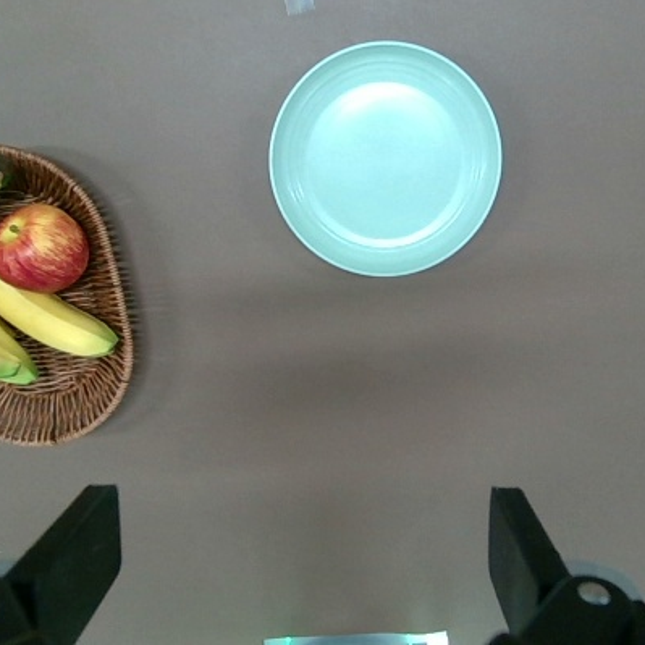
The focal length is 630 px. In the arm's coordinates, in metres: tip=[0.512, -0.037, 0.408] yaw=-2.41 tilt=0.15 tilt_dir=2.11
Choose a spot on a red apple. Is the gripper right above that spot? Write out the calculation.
Red apple: pixel (37, 246)
Going straight down, the gripper lands at: (347, 226)
Offset right in the image: about -0.250 m
Offset up in the image: about -0.001 m
Image right, in the arm's axes = (cos(yaw), sin(yaw)) = (cos(-2.41), sin(-2.41)) = (-0.744, -0.668)
Image up, in the arm's axes = (-sin(yaw), cos(yaw)) = (0.668, -0.744)
Move = offset right * image right + offset up * image up = -0.250 * (-0.744, -0.668) + (-0.001) * (0.668, -0.744) = (0.185, 0.168) m
New position = tip + move = (0.512, -0.037) + (0.185, 0.168) = (0.697, 0.131) m
Length of the move = sqrt(0.185^2 + 0.168^2) = 0.250 m
Lined up (within 0.02 m)? 0.250 >= 0.02, so no
